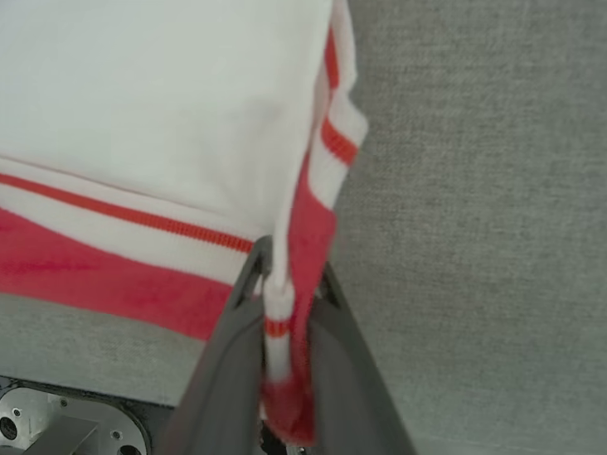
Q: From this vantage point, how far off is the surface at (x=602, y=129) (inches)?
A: 3.9 in from the camera.
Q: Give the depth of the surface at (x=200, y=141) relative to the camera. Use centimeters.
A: I'd say 10.3 cm.
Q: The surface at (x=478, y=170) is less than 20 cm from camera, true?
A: yes
